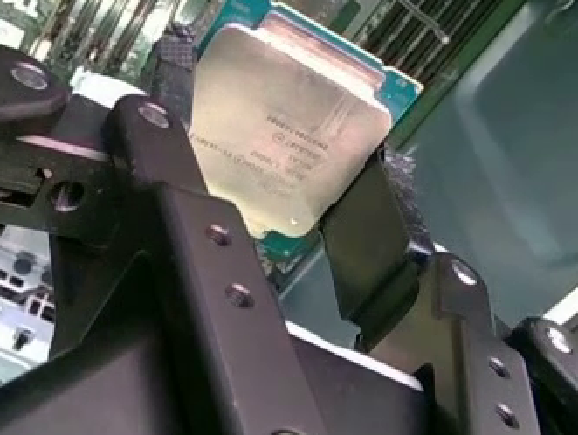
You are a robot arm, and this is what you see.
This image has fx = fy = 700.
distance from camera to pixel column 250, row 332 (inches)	3
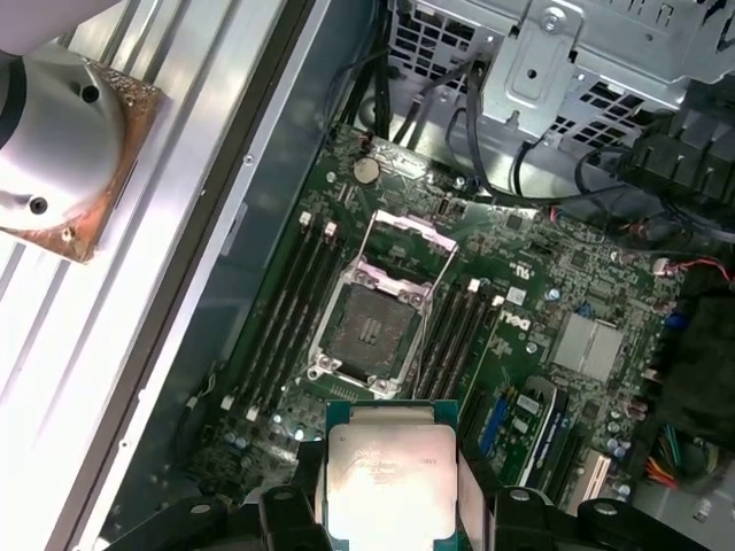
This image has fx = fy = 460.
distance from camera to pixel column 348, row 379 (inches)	14
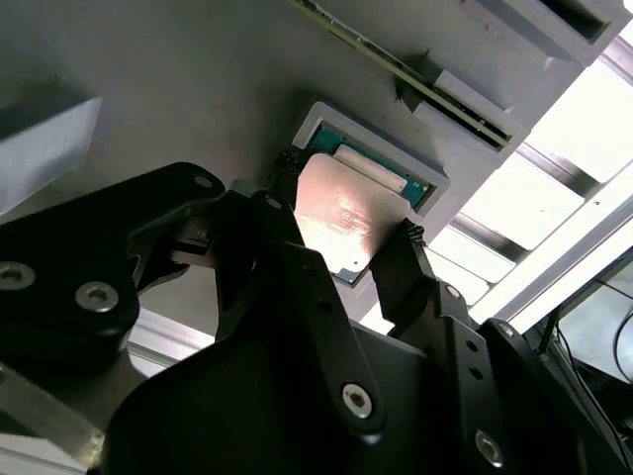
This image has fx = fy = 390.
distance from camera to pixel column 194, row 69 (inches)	5
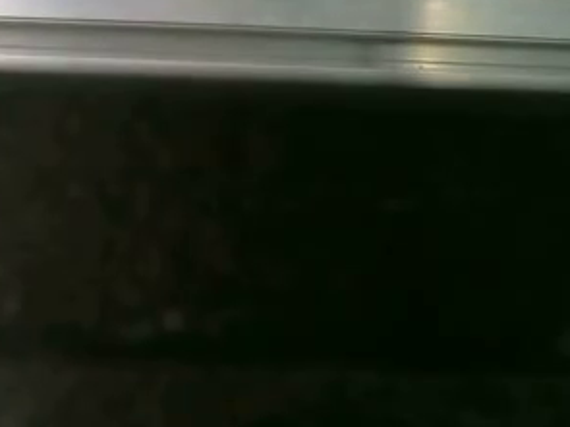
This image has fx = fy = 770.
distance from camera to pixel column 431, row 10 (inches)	8
